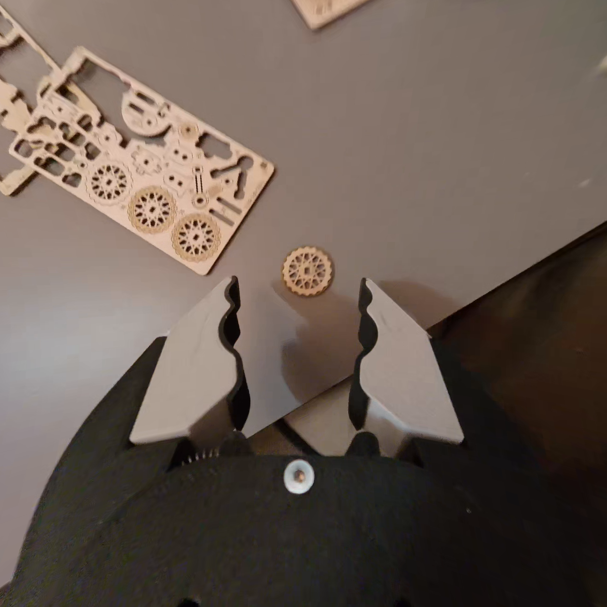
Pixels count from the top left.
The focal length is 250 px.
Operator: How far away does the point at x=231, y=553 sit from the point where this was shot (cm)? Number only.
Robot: 4.1
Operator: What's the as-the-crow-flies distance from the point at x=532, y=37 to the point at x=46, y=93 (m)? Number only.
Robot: 0.338
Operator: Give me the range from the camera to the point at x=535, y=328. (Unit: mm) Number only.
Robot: 160
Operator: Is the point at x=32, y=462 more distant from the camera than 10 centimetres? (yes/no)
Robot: yes
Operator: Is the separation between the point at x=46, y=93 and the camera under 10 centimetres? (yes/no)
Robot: no
